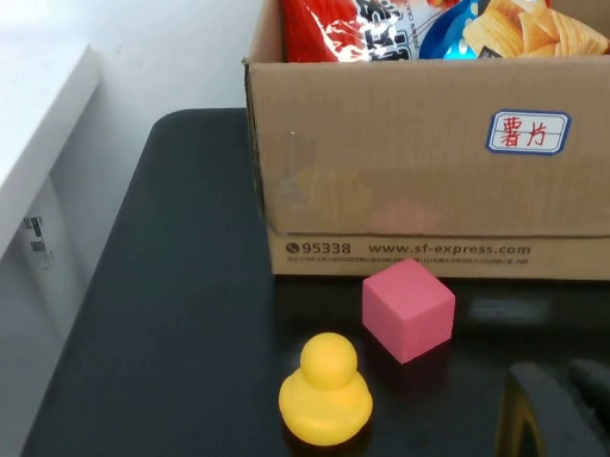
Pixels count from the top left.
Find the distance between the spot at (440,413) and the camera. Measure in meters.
About 0.362 m.
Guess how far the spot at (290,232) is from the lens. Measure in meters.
Maybe 0.418 m.
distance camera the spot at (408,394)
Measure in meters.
The spot at (408,394) sits about 0.371 m away.
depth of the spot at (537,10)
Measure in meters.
I'd estimate 0.395 m.
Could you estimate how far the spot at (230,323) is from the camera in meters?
Roughly 0.413 m.
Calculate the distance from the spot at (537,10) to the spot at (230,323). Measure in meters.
Roughly 0.241 m in a straight line.
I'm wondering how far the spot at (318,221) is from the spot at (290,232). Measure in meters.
I get 0.019 m.
